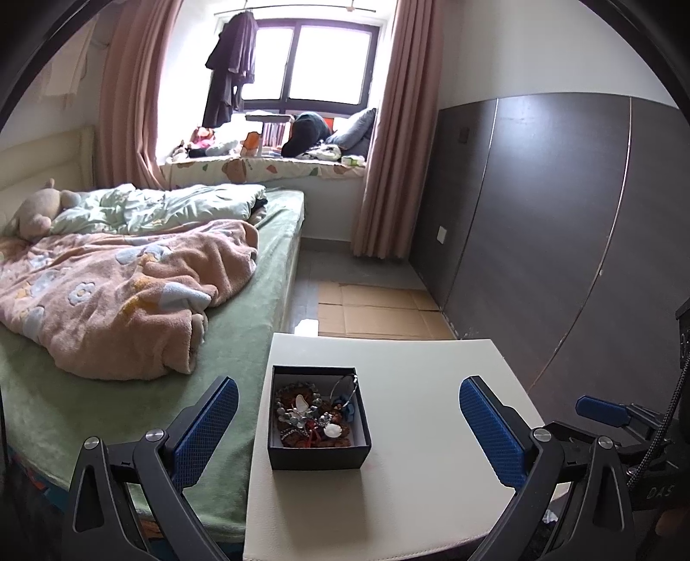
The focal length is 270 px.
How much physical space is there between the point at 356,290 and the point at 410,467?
1.307m

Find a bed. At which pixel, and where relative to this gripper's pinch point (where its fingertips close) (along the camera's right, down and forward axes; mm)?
(240, 345), offset (-178, 41, 287)

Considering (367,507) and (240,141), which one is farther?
(240,141)

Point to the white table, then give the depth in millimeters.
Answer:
(431, 431), 323 millimeters

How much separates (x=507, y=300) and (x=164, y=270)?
3.585 feet

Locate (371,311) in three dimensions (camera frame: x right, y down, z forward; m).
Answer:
(0.126, 0.062, 1.382)

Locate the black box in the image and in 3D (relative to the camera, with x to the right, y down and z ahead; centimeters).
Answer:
[318, 456], at (-2.9, 16.0, 23.6)

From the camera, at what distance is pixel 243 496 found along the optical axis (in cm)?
21.5

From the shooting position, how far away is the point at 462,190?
4.088 feet

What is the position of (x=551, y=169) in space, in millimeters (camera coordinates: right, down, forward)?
(703, -446, 626)

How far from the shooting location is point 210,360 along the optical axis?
1.225 ft

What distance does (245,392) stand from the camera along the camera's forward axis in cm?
34.2

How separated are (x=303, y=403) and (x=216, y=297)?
306mm

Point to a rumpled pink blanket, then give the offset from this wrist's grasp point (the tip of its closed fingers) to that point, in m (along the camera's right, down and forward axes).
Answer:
(126,294), offset (-0.357, -0.043, 0.189)

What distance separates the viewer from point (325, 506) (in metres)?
0.220

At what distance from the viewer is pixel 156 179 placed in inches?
56.53

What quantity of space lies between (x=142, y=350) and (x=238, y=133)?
2545 millimetres

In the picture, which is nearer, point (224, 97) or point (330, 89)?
point (224, 97)

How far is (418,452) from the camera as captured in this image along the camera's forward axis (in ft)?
0.961

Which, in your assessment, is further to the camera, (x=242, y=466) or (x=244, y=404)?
(x=244, y=404)

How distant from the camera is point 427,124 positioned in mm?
1408
